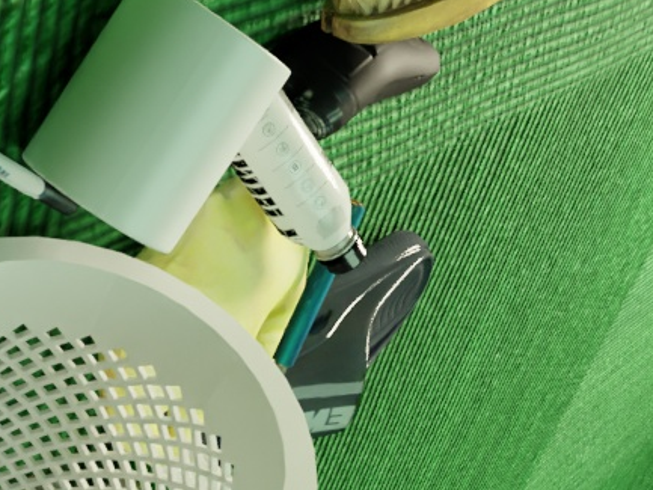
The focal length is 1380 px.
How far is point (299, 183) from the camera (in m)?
0.651
